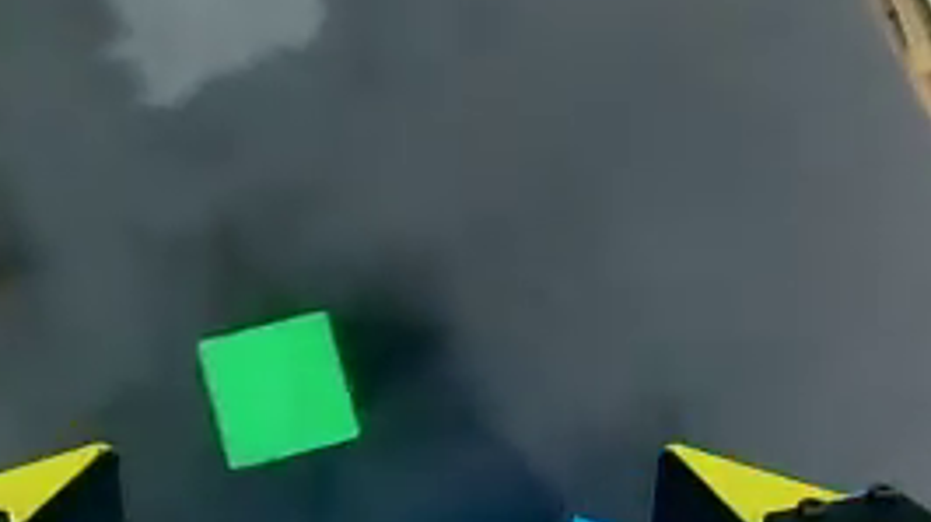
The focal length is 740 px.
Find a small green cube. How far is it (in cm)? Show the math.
Position in the image: (274, 390)
Endpoints: (210, 409), (345, 372)
Size in the image = √((345 - 210)² + (409 - 372)²) = 140 px
Physical size ≈ 3.0 cm
Distance from the camera = focal length × physical size / size in the image = 740 × 3.0 / 140 = 15.9 cm
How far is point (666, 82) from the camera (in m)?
0.213
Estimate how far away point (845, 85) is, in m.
0.227
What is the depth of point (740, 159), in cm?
21.3
